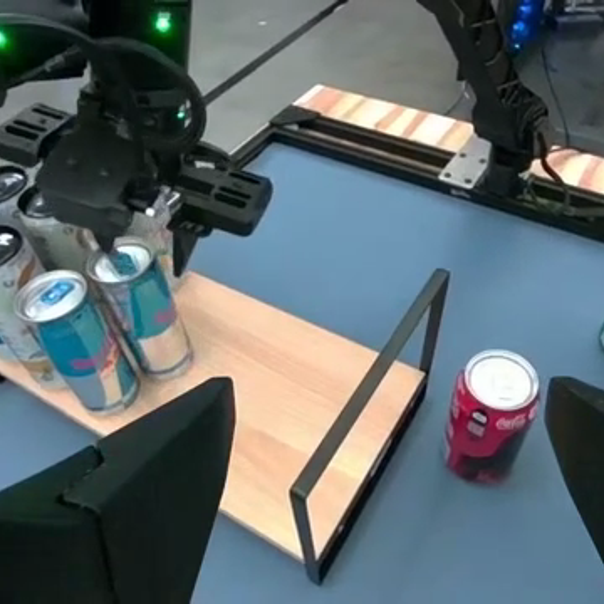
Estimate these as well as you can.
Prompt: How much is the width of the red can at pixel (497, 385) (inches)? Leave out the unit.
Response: 2.3

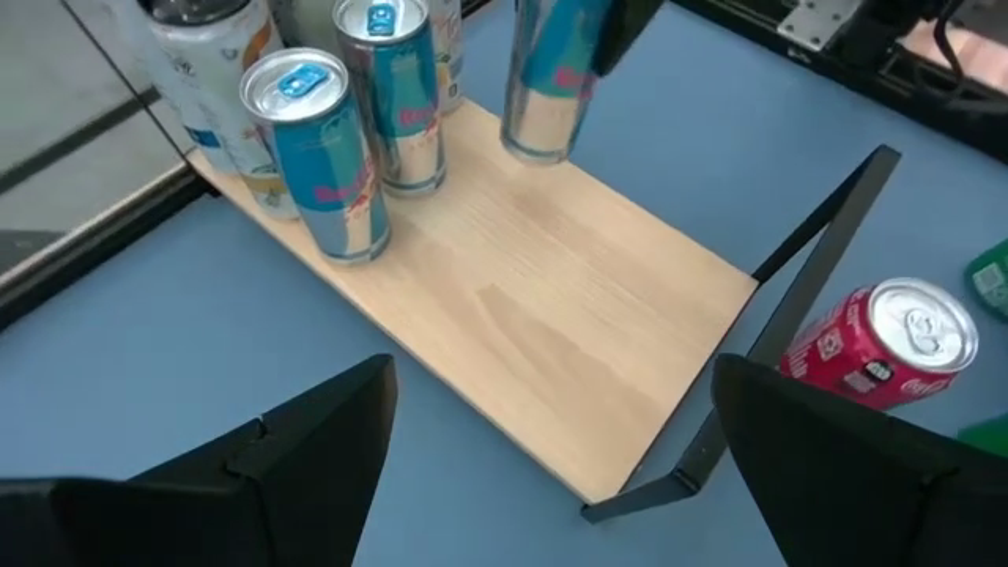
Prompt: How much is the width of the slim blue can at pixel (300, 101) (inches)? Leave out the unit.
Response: 1.9

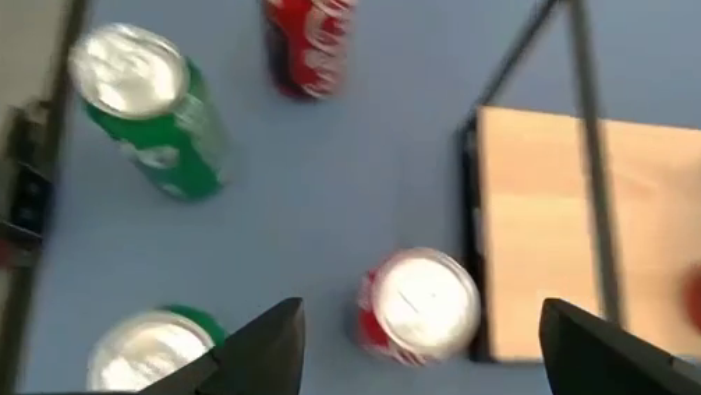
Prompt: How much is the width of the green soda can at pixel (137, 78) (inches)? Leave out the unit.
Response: 2.3

